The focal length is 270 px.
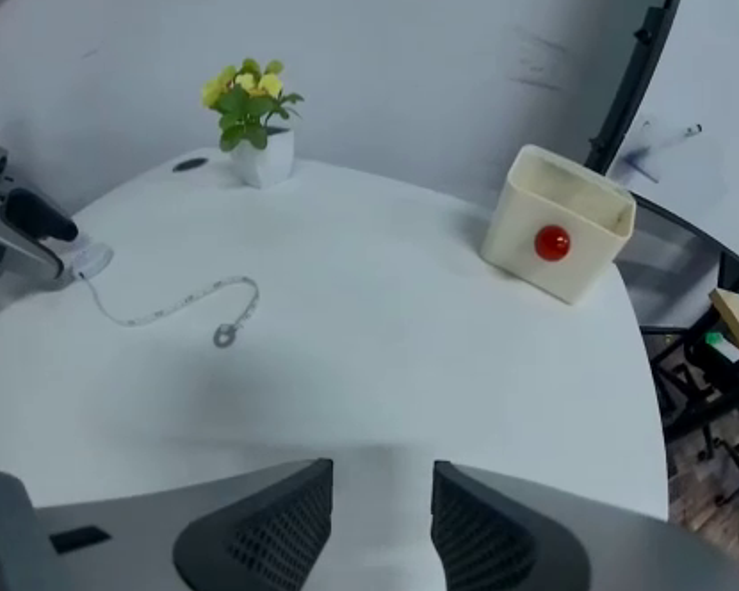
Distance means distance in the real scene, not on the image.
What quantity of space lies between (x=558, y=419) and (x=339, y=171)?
1.369 ft

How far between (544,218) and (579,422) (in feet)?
0.541

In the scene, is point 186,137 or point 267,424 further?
point 186,137

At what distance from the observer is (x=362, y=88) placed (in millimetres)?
550

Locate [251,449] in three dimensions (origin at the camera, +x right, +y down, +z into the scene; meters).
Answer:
(-0.065, 0.081, 0.124)

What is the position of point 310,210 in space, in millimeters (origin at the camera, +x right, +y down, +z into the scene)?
(-68, -99, 310)

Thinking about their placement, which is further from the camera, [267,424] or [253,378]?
[253,378]

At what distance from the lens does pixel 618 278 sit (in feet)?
0.905

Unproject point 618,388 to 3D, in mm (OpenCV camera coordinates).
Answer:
(202, 70, 158)

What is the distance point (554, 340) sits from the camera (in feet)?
0.627

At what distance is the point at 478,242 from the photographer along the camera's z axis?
0.937 ft

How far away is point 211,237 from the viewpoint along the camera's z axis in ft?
0.867

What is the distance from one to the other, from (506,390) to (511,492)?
0.337ft

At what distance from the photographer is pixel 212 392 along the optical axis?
0.146m

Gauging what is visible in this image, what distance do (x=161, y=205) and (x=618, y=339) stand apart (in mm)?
569

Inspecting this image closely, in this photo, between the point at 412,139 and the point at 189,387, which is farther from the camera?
the point at 412,139

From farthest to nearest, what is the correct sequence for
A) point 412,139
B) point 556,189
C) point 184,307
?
1. point 412,139
2. point 556,189
3. point 184,307

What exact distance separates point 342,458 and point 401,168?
715 millimetres

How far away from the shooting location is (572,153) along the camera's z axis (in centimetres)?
62.7

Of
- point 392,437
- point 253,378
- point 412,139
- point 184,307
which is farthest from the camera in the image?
point 412,139

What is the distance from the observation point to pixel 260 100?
0.876 ft

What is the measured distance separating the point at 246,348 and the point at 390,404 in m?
0.103

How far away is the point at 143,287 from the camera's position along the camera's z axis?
209 millimetres
